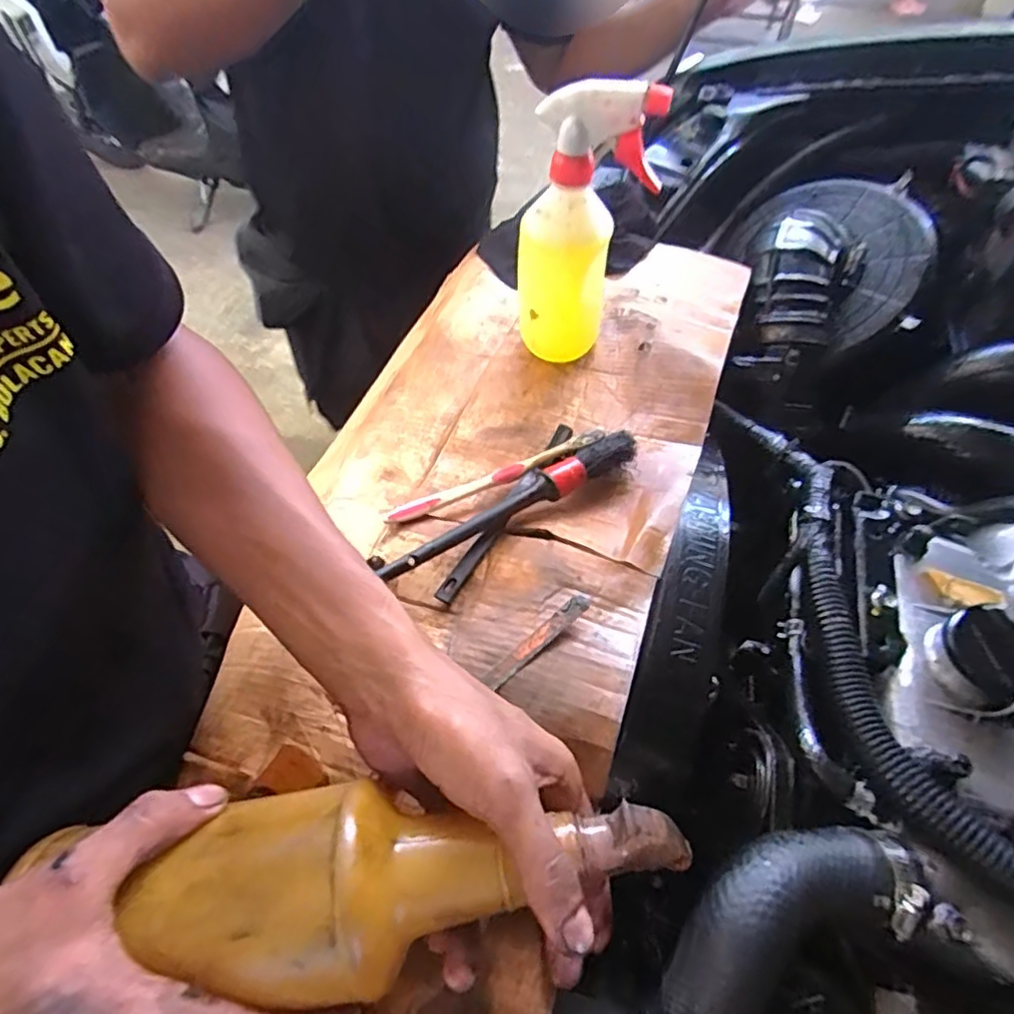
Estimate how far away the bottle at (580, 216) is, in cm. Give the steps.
Edges: (609, 80), (566, 364)
Physical span ~ 22.2 cm
Span in the image = sqrt((609 - 566)**2 + (364 - 80)**2) = 287 px
Focal length ~ 630 px
Distance from the camera = focal length * physical span / span in the image = 630 * 22.2 / 287 = 48.7 cm
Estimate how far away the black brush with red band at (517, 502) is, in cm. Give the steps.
Edges: (376, 569), (635, 440)
Physical span ~ 20.8 cm
Span in the image = sqrt((635 - 376)**2 + (569 - 440)**2) = 289 px
Distance from the camera = focal length * physical span / span in the image = 630 * 20.8 / 289 = 45.3 cm
